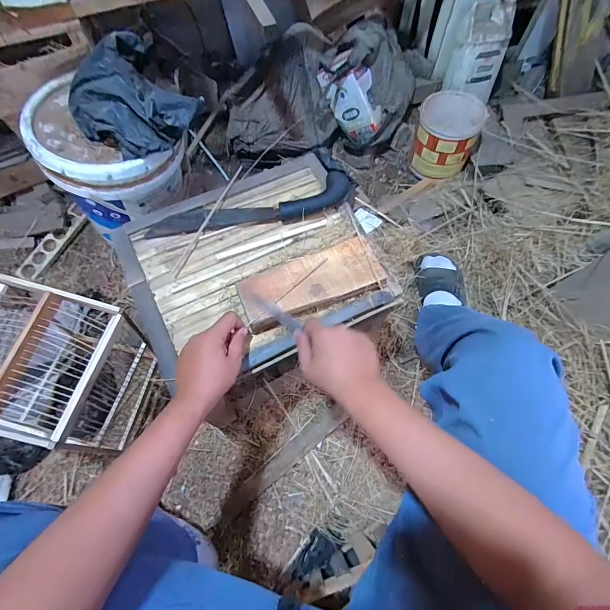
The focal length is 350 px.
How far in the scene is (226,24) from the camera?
1.268m

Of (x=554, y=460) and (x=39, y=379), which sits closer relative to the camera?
(x=554, y=460)

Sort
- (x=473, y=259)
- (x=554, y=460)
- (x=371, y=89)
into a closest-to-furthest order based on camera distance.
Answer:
(x=554, y=460)
(x=473, y=259)
(x=371, y=89)

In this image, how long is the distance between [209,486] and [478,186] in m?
1.072

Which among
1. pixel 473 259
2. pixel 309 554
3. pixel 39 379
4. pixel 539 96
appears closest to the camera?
pixel 309 554

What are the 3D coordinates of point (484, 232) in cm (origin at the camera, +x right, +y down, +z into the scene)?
(49.4, -20.0, 96.5)

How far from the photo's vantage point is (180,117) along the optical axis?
693 mm

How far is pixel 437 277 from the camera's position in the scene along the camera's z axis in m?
0.911

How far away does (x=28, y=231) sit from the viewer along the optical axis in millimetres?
1007

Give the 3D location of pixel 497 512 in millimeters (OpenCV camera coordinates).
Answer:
(172, 186, 315)

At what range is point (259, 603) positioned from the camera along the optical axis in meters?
0.382

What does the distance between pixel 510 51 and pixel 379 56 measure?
57.7cm

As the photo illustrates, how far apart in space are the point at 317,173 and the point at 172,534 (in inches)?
27.73

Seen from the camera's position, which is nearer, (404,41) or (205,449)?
(205,449)

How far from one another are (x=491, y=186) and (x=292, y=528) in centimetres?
103.0

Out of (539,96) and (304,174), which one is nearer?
(304,174)

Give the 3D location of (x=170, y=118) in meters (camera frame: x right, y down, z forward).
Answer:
(-0.263, -0.365, 0.686)

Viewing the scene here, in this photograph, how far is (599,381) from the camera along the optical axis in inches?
29.78

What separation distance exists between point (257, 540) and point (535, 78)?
1.623 meters

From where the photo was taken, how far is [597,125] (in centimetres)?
105.9

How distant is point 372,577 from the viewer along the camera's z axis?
0.414m

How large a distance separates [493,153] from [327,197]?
0.756 metres

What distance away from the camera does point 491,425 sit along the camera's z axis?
1.247 feet
